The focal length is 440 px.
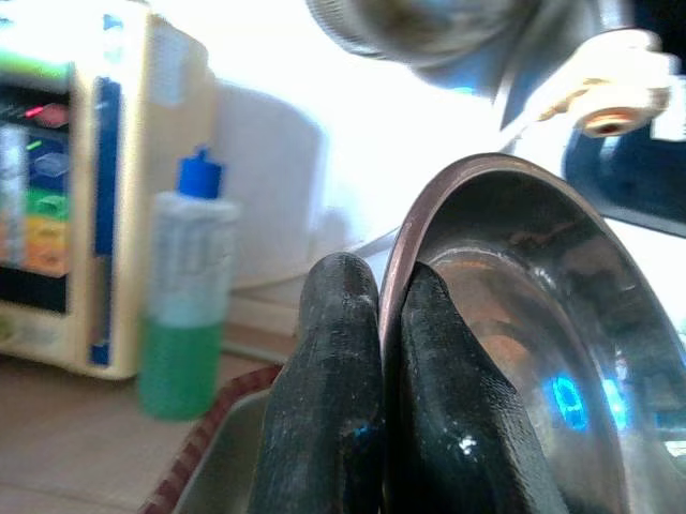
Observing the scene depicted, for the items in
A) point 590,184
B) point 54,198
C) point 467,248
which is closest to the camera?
point 467,248

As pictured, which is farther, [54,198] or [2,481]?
[54,198]

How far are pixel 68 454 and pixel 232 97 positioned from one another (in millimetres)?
349

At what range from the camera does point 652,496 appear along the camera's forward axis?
168 millimetres

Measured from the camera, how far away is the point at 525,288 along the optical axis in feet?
0.63

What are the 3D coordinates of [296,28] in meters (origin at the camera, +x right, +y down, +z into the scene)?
(-0.050, -0.234, 0.437)

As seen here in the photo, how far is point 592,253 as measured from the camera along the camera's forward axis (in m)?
0.19

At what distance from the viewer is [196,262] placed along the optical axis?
0.990 ft

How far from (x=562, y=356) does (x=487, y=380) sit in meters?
0.15

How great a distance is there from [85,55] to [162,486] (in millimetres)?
280

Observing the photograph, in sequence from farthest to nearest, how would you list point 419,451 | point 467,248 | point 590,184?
1. point 590,184
2. point 467,248
3. point 419,451

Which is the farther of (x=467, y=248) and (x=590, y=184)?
(x=590, y=184)

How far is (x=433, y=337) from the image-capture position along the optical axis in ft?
0.23

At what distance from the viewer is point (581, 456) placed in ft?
0.59

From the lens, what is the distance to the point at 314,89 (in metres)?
0.45

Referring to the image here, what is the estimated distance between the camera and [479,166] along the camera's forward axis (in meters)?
0.13

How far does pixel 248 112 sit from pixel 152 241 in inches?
8.38

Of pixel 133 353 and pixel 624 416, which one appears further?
pixel 133 353

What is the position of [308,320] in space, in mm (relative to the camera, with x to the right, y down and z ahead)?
(-7, 11, 76)

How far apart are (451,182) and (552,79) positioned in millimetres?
217

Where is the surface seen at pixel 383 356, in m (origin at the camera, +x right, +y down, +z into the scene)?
(0.007, 0.018, 0.079)

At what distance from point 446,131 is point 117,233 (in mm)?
327

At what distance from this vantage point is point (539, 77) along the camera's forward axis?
40.4 cm
